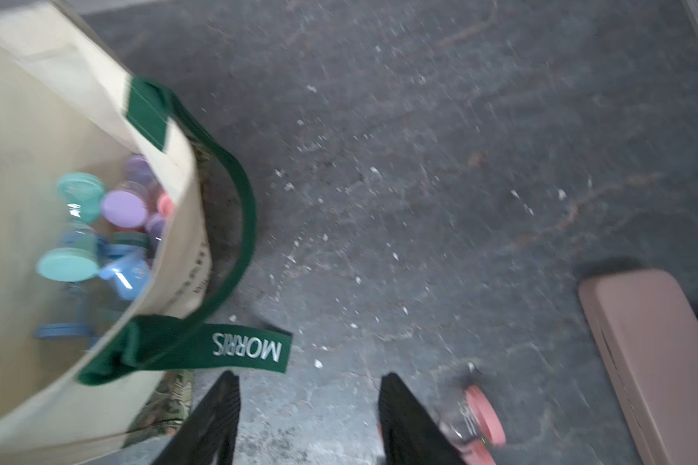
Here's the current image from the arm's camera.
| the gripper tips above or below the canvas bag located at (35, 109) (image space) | Below. |
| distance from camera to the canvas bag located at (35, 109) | 273 mm. |
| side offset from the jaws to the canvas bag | 270 mm left. |
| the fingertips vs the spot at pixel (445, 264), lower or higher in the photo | Lower. |
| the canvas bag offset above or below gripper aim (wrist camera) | 56 mm up. |
